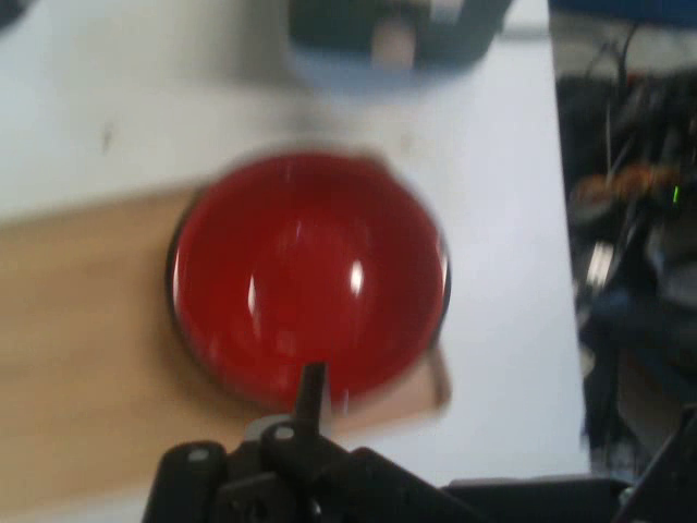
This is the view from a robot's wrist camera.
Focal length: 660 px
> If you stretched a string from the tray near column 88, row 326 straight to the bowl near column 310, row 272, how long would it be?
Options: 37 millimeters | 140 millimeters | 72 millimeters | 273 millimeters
140 millimeters
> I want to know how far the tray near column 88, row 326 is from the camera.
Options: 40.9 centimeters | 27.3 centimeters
40.9 centimeters
